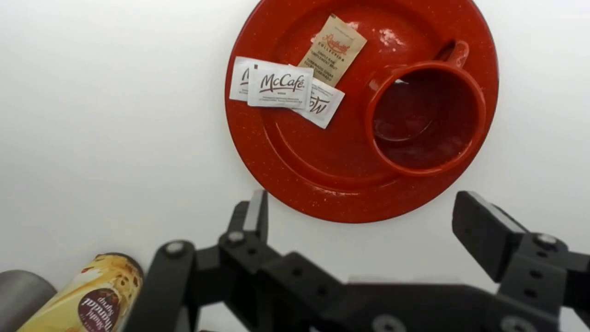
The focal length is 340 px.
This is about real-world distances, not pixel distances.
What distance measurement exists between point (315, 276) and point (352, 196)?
0.960 feet

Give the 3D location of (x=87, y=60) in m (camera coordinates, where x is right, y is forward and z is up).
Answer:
(-0.218, 0.353, 0.110)

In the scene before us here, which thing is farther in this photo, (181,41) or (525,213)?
(525,213)

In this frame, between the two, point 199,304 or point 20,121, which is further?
point 20,121

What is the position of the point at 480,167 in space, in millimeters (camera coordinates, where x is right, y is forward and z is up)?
(200, 368, -1)

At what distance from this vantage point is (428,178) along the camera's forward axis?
365mm

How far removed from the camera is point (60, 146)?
1.274 ft

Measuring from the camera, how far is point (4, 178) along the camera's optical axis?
408 millimetres

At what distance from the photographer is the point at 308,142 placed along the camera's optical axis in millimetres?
366

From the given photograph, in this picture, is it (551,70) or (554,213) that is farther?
(554,213)

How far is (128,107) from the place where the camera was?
367mm

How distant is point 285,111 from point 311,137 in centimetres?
4.0

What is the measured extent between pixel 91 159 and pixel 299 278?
38.7cm

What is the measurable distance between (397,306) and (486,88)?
0.306 m

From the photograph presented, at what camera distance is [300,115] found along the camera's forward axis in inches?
13.98

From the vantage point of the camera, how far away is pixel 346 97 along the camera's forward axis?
34.8 cm

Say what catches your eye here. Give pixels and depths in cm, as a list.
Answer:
- paper packets (281, 85): 33.0 cm
- red plate (262, 156): 35.8 cm
- red mug (427, 118): 34.8 cm

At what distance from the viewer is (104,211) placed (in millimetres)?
415
